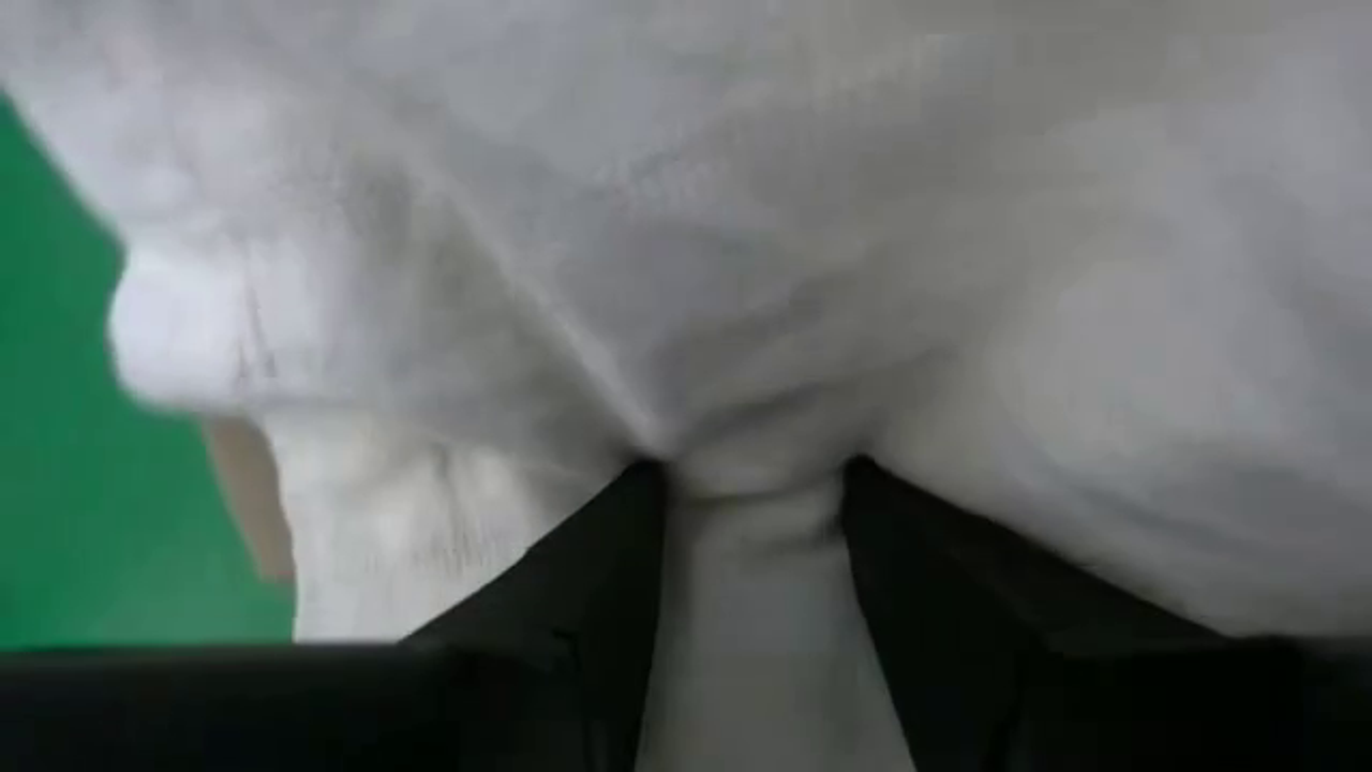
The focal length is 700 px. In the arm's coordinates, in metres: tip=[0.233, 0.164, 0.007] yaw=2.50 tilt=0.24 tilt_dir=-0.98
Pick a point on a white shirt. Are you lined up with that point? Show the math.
White shirt: at (749, 505)
Where the gripper would land: (750, 508)
Gap right in the image ≈ 0.001 m
Gap up in the image ≈ 0.001 m
Image right, in the arm's axes = (cos(yaw), sin(yaw)) = (cos(2.50), sin(2.50)) = (-0.801, 0.598)
Image up, in the arm's axes = (-sin(yaw), cos(yaw)) = (-0.598, -0.801)
Move = gap right * image right + gap up * image up = 0.001 * (-0.801, 0.598) + 0.001 * (-0.598, -0.801) = (-0.001, 0.000) m
Goal = tip + move = (0.233, 0.164) + (-0.001, 0.000) = (0.232, 0.164) m
Distance to move = sqrt((-0.001)^2 + 0.000^2) = 0.001 m
Lined up (within 0.02 m)? 0.001 < 0.02, so yes
